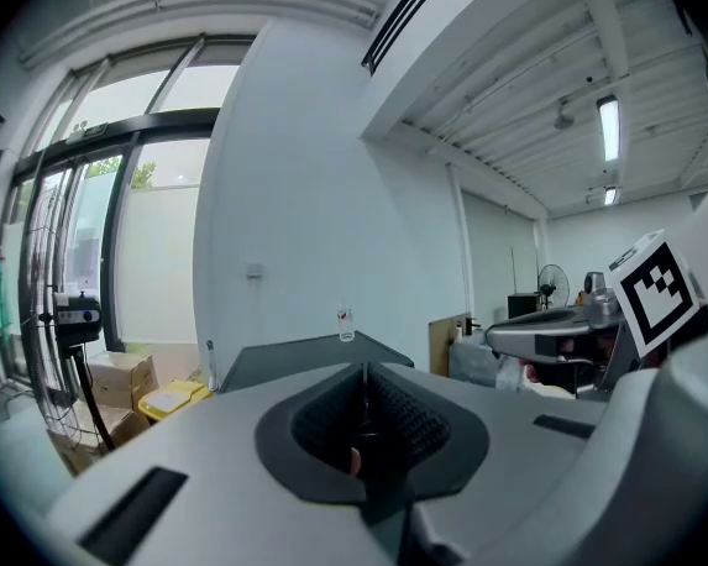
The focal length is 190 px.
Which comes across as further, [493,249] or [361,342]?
[493,249]

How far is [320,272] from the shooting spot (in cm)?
130.0

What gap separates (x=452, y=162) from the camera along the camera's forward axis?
181.7cm

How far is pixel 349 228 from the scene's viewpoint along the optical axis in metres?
1.386

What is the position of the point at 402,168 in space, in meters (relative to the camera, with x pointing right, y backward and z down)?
(0.471, -1.614, -1.126)

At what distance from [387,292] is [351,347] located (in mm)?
777

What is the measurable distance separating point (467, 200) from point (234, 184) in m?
2.798

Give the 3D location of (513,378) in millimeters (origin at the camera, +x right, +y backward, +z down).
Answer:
(1496, -1352, 948)

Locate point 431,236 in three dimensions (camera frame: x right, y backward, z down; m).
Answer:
(0.771, -1.726, -0.455)

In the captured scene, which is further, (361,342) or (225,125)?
(225,125)

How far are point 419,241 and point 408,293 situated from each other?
1.656ft

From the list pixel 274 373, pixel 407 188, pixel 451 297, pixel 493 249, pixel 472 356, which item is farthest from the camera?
pixel 493 249

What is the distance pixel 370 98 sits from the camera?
1.203 meters

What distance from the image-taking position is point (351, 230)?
4.573 ft

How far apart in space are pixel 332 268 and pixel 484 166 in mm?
2698

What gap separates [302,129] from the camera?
48.59 inches

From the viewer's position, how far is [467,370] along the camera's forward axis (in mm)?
1485

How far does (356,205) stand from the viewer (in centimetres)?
141.5

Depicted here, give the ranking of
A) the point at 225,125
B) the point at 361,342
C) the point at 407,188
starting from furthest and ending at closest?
the point at 407,188 > the point at 225,125 > the point at 361,342

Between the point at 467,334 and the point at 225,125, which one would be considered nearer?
the point at 225,125

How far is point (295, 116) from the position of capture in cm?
120.9

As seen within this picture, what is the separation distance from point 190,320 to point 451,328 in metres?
2.331

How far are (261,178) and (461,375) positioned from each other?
93.52 inches
